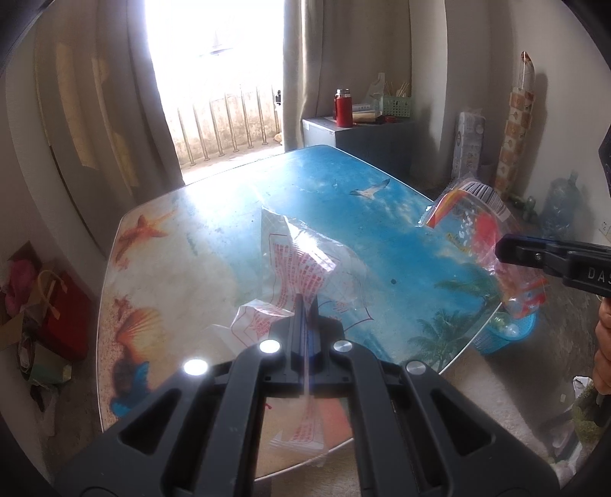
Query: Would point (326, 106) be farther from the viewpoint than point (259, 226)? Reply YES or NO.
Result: YES
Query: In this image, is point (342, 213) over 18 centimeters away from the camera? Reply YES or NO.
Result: YES
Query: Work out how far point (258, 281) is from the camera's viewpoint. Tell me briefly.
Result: Approximately 28.7 centimeters.
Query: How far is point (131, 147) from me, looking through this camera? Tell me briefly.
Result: 80.8 centimeters from the camera.
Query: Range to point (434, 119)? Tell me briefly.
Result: Looks like 111.8 centimeters.
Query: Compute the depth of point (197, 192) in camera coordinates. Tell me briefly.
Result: Estimated at 48.6 centimeters.
